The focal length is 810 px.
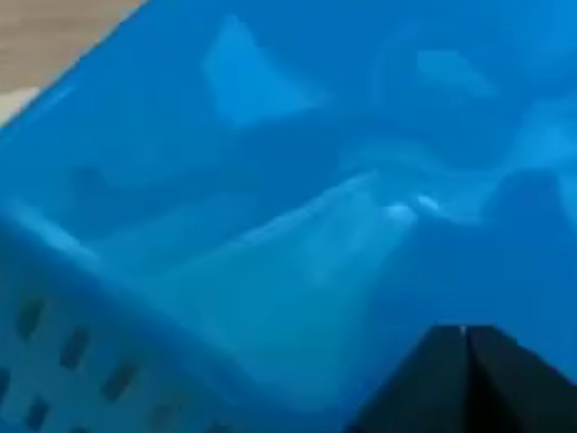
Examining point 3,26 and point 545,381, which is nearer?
point 545,381

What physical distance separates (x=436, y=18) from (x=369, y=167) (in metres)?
0.032

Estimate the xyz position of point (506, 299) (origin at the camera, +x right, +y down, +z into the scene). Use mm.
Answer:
(30, 12, 110)

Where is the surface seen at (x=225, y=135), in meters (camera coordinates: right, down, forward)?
(-0.008, -0.010, 0.106)

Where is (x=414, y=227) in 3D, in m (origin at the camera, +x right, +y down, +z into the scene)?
(0.017, 0.002, 0.110)

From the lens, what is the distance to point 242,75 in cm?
11.1

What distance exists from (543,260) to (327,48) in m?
0.044

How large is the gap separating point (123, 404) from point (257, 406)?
1.8 cm

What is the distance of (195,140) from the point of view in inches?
4.13

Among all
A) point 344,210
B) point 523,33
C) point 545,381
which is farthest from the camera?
point 523,33

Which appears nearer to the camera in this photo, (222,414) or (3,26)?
(222,414)

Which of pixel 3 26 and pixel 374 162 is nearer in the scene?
pixel 374 162

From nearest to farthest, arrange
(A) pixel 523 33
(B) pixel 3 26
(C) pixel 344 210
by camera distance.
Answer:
(C) pixel 344 210 → (A) pixel 523 33 → (B) pixel 3 26

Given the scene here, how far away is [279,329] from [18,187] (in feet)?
0.112

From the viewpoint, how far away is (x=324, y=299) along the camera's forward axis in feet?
0.332

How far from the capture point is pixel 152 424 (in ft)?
0.334

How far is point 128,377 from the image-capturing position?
0.099 m

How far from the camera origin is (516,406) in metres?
0.078

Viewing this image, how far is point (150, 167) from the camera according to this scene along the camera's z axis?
10.1 cm

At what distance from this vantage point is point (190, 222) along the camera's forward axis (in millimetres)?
100

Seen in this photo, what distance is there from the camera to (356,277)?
10.4 centimetres

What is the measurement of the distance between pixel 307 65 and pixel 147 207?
0.106ft

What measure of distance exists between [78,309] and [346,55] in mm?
52
